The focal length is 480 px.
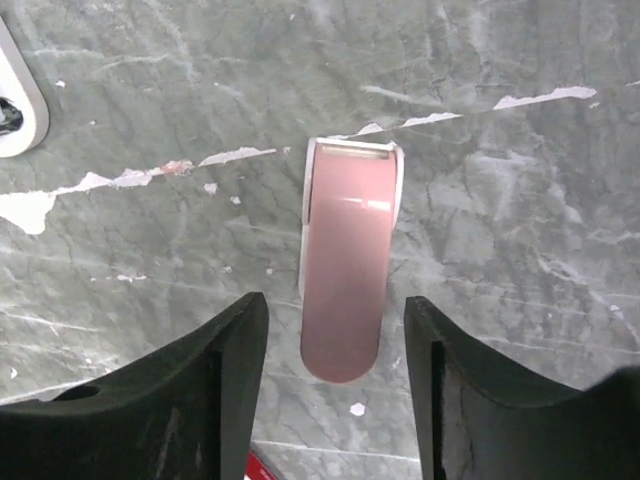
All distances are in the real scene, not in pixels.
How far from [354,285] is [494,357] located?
0.05m

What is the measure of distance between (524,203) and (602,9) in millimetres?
60

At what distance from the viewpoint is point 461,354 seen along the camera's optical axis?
90mm

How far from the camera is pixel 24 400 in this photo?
8.23 inches

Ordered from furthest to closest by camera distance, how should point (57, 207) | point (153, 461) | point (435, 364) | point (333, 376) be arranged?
1. point (57, 207)
2. point (333, 376)
3. point (435, 364)
4. point (153, 461)

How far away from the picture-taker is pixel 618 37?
132 millimetres

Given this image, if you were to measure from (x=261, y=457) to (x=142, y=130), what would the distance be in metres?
0.15

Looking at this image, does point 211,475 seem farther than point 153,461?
Yes

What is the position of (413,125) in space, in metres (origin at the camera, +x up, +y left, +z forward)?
(0.035, -0.029, 0.147)

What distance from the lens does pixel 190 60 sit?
0.14 meters

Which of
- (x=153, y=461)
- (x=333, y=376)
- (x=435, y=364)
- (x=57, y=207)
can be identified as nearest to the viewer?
(x=153, y=461)

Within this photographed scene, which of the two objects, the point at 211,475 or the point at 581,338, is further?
the point at 581,338

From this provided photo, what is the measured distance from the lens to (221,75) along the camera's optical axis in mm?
144

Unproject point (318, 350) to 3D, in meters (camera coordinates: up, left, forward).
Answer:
(-0.031, 0.000, 0.133)

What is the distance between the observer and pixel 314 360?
13.4cm

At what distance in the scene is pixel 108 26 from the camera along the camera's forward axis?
0.457 ft

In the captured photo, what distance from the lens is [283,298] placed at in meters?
0.18

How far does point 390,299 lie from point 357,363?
48 mm

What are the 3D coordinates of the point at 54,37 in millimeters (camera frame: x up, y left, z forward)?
(58, 75, 142)

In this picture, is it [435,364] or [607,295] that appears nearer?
[435,364]

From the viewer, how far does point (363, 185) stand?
0.413 feet

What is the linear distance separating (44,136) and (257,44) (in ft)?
0.24

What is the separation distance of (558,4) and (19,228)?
18.5 centimetres
